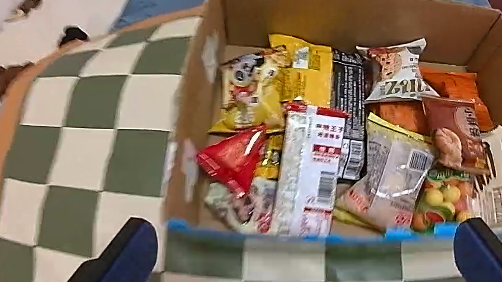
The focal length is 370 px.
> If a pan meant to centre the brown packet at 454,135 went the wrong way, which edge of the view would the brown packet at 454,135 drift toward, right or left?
Right
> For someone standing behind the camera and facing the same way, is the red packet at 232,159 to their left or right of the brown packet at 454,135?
Left
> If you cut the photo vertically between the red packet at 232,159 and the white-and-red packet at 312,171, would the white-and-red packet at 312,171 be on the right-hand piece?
Yes
